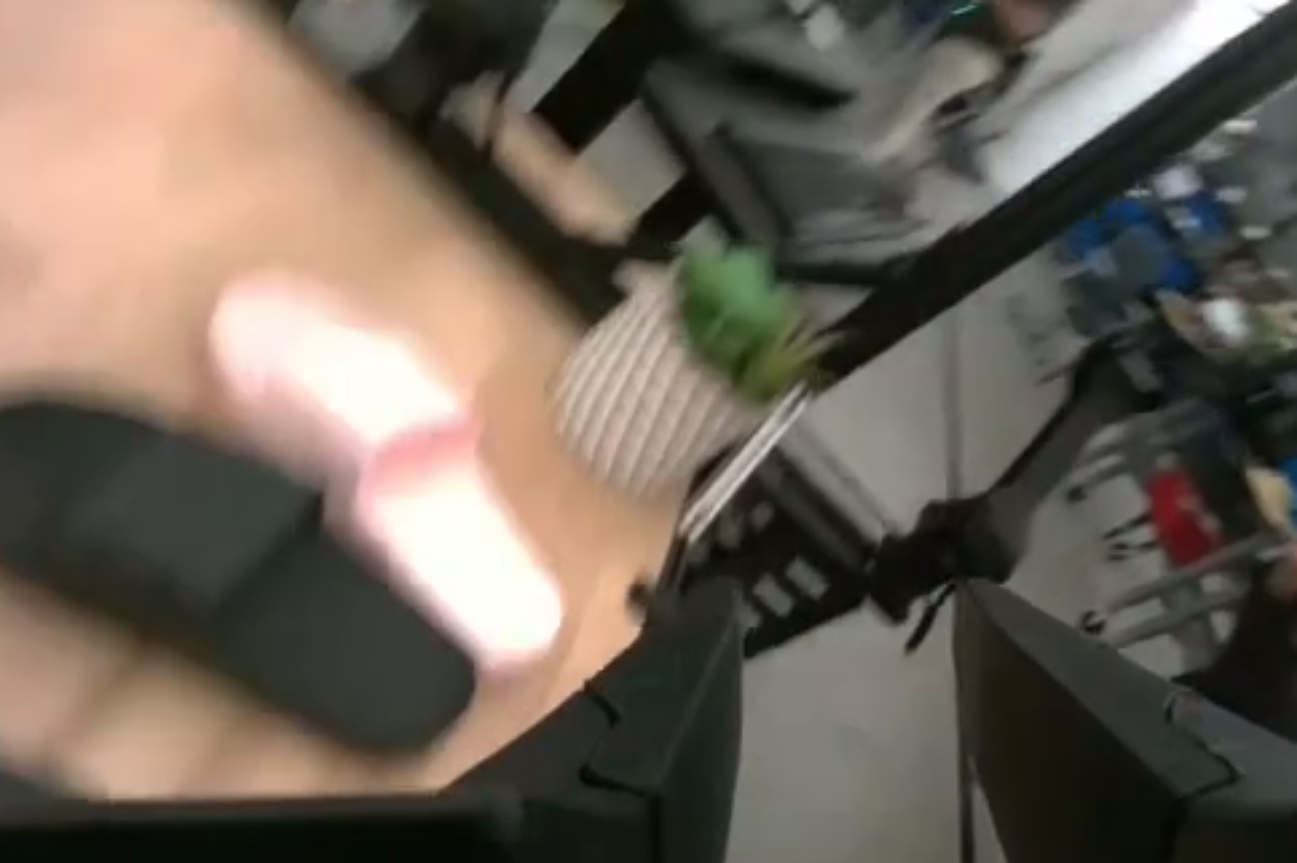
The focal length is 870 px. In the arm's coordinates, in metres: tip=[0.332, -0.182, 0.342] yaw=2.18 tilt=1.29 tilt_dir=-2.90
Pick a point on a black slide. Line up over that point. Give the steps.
Black slide: pixel (172, 564)
Going straight down, the gripper lands: left of the image
Gap right in the image ≈ -0.019 m, after correcting for the viewing angle (in raw pixels, the point is right of the landing spot)
Gap up in the image ≈ 0.151 m
Image right, in the arm's axes = (cos(yaw), sin(yaw)) = (cos(2.18), sin(2.18)) = (-0.572, 0.820)
Image up, in the arm's axes = (-sin(yaw), cos(yaw)) = (-0.820, -0.572)
Move = gap right * image right + gap up * image up = -0.019 * (-0.572, 0.820) + 0.151 * (-0.820, -0.572) = (-0.113, -0.102) m
Target = tip + move = (0.332, -0.182) + (-0.113, -0.102) = (0.219, -0.284) m
Distance to move = sqrt((-0.113)^2 + (-0.102)^2) = 0.152 m
Already lined up (within 0.02 m)? 0.152 >= 0.02, so no
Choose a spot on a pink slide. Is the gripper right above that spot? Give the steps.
Pink slide: pixel (400, 507)
Going straight down, the gripper lands: left of the image
Gap right in the image ≈ 0.061 m
Gap up in the image ≈ 0.241 m
Image right, in the arm's axes = (cos(yaw), sin(yaw)) = (cos(2.18), sin(2.18)) = (-0.572, 0.820)
Image up, in the arm's axes = (-sin(yaw), cos(yaw)) = (-0.820, -0.572)
Move = gap right * image right + gap up * image up = 0.061 * (-0.572, 0.820) + 0.241 * (-0.820, -0.572) = (-0.233, -0.088) m
Target = tip + move = (0.332, -0.182) + (-0.233, -0.088) = (0.099, -0.270) m
Distance to move = sqrt((-0.233)^2 + (-0.088)^2) = 0.249 m
Lined up (within 0.02 m)? 0.249 >= 0.02, so no
